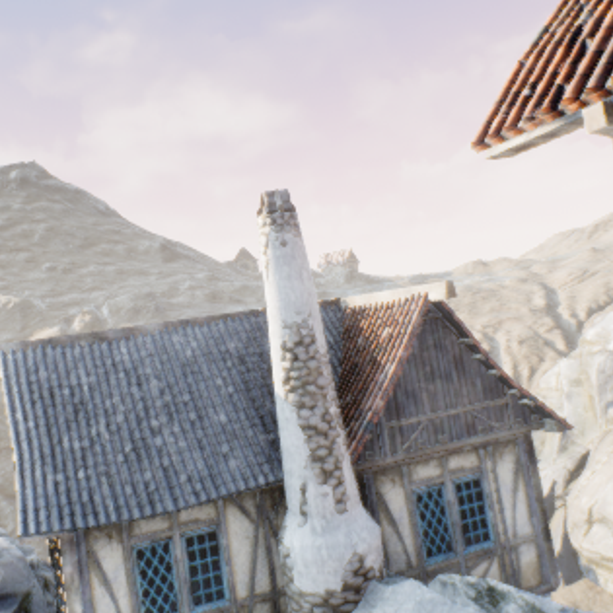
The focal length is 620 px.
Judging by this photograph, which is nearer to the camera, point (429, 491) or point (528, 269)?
point (429, 491)

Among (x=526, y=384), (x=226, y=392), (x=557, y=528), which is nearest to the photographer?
(x=226, y=392)

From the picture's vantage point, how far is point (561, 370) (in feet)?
143

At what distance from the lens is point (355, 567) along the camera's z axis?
10.6m

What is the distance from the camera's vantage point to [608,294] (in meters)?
57.4

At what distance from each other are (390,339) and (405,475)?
8.13 feet

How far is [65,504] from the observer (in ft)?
32.1

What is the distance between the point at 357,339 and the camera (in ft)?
44.9

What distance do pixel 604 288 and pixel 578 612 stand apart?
53350 mm

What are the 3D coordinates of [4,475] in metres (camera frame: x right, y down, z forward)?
(-18.65, 10.46, 36.37)

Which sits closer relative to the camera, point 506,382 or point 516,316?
point 506,382

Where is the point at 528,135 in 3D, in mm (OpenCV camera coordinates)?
(1547, -1264, 4845)

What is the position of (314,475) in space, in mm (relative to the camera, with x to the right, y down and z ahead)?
(17, 2766, 10795)

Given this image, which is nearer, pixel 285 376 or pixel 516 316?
pixel 285 376

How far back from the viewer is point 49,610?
12195mm

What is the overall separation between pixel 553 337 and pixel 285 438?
44702mm

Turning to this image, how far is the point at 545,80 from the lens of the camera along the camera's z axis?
4702 millimetres

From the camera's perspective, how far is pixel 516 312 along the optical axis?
2307 inches

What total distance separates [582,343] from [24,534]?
40456 mm

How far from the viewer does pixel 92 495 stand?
33.0 feet

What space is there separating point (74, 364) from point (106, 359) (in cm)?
64

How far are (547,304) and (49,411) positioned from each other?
5504 centimetres

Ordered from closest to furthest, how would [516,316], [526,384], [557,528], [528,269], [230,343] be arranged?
[230,343], [557,528], [526,384], [516,316], [528,269]
